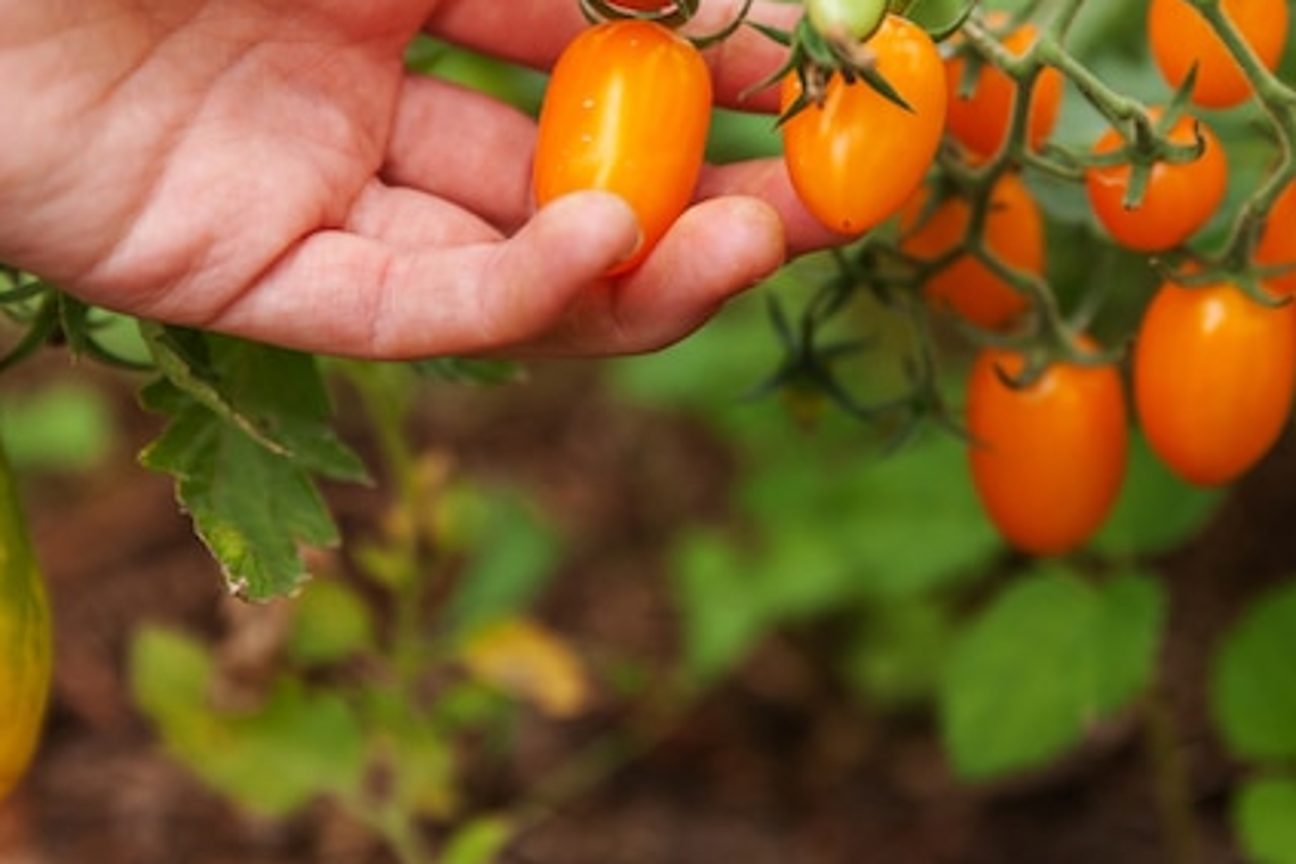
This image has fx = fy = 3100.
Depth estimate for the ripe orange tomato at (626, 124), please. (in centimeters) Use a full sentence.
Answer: The camera is separated from the ripe orange tomato at (626, 124) by 43.0 cm.
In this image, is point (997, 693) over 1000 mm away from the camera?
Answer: no
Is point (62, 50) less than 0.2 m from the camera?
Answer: no
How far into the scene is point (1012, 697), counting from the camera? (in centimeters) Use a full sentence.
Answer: The distance between the lens and point (1012, 697) is 57.4 cm.
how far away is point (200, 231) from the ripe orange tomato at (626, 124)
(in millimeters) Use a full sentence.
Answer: The ripe orange tomato at (626, 124) and point (200, 231) are 71 mm apart.
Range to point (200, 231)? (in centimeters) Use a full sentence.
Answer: Point (200, 231) sits 45.6 cm from the camera.
